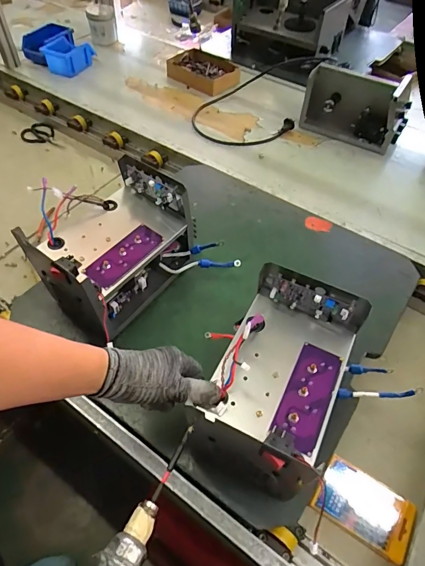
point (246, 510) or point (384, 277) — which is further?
point (384, 277)

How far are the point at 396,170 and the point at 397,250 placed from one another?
0.370 m

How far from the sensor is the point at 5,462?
47.67 inches

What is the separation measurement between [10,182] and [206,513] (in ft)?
3.018

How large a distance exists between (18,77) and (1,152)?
336 millimetres

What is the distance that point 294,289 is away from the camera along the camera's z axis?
1.703 feet

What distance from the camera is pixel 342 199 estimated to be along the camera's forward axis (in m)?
0.929

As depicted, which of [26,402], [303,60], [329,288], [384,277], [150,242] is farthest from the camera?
[303,60]

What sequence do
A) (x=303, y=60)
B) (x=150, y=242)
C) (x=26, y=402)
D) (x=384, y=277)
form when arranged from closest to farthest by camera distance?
(x=26, y=402) < (x=150, y=242) < (x=384, y=277) < (x=303, y=60)

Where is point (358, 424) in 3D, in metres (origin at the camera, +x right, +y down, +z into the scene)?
(0.271, 0.262, 0.713)

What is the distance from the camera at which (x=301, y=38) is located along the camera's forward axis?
1.386 metres

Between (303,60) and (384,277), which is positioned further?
(303,60)

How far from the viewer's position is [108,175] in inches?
42.43

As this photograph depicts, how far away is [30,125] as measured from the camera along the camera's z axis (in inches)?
47.78

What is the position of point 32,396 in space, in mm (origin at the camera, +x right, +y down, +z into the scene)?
(-177, 112, 378)

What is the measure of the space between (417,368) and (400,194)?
0.485 meters

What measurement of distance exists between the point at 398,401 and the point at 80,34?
159.5 centimetres

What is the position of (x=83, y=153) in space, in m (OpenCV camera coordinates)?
(-0.387, -0.388, 1.155)

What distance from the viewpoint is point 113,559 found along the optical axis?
348 mm

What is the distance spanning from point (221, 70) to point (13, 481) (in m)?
1.490

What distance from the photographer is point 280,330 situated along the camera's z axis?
55.1 centimetres

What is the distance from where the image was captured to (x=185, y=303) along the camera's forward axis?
2.348 ft

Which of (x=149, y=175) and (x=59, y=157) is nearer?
(x=149, y=175)
